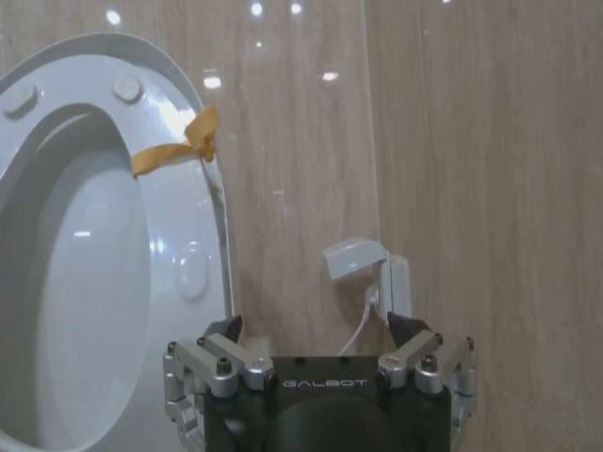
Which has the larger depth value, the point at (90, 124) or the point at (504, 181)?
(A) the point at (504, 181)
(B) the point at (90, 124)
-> (B)
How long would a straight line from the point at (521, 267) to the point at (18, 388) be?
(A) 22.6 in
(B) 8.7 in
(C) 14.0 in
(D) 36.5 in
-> (A)
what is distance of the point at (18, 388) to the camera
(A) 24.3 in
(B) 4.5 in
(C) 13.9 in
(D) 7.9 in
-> (C)
